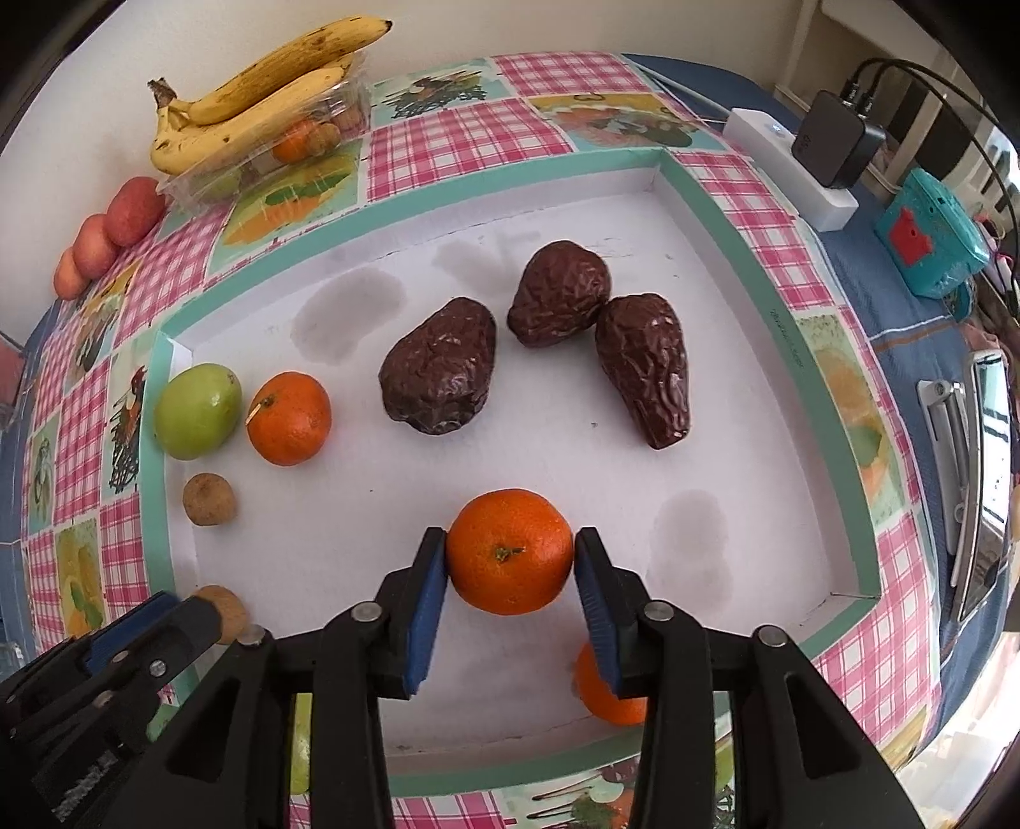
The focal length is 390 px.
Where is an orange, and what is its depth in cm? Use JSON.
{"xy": [508, 542], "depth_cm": 10.3}
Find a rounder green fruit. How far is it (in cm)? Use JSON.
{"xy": [199, 404], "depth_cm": 12.5}
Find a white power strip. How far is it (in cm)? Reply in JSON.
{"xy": [784, 168], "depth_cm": 16.7}
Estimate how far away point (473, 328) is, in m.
0.13
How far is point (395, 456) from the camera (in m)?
0.14
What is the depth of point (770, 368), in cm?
13.9
